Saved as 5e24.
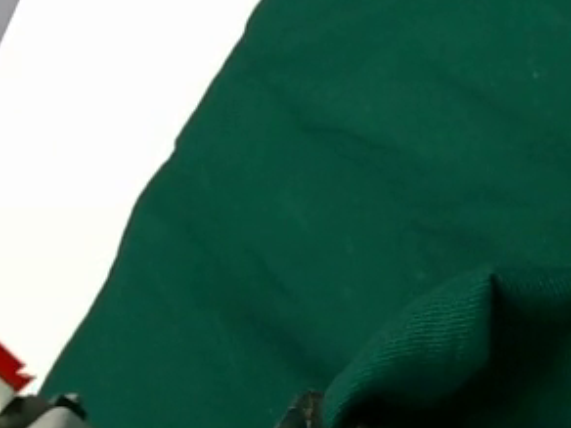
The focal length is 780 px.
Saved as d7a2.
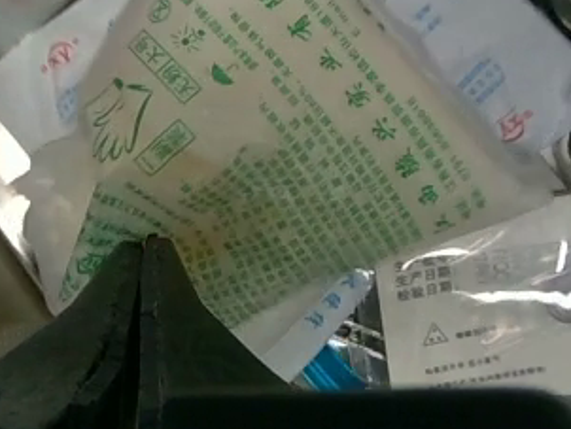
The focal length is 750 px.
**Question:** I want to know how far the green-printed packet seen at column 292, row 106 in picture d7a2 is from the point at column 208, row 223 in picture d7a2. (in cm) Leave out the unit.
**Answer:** 2.9

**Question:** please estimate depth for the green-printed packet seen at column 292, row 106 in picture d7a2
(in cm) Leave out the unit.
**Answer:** 14.5

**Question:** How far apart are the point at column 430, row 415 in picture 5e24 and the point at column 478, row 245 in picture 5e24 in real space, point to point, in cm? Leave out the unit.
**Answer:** 12.3

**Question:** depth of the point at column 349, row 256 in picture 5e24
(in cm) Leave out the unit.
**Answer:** 28.7

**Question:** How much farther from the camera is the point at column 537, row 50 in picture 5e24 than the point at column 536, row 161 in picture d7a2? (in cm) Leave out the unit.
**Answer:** 7.0

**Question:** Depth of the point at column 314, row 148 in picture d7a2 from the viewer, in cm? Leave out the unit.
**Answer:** 14.8

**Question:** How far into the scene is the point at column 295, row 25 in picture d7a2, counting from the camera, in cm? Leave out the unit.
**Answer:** 14.1

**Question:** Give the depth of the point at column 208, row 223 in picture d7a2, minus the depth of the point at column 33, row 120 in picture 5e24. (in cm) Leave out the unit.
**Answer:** -33.9

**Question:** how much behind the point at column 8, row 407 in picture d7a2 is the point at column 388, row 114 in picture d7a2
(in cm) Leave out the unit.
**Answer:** 7.7

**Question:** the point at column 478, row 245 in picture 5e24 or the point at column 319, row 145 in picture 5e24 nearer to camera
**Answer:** point at column 478, row 245 in picture 5e24

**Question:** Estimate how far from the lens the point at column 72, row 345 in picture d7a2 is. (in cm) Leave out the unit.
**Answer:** 9.1

